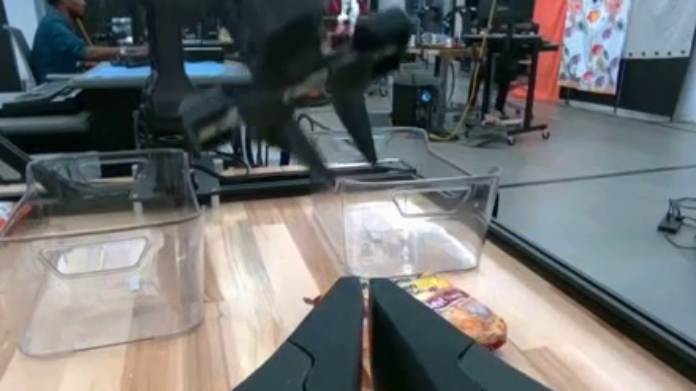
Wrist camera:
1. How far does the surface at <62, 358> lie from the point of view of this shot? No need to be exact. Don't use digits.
thirty-nine centimetres
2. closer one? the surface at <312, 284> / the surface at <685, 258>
the surface at <312, 284>
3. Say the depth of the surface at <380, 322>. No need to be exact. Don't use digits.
nine centimetres
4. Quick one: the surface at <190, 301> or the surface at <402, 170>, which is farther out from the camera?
the surface at <402, 170>
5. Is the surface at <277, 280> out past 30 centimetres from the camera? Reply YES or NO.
YES
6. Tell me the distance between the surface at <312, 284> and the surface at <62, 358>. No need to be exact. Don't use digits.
twenty-four centimetres
